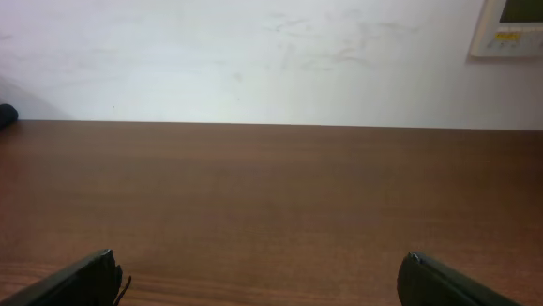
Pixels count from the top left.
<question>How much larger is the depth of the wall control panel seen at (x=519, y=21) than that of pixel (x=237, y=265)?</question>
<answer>7.8 in</answer>
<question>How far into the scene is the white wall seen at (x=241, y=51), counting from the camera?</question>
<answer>22.0 in</answer>
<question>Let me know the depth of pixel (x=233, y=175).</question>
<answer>18.0 in</answer>
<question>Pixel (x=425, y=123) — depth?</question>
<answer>24.2 in</answer>
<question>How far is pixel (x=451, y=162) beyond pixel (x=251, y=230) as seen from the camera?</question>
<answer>5.6 in</answer>
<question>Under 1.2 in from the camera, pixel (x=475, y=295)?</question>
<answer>No</answer>
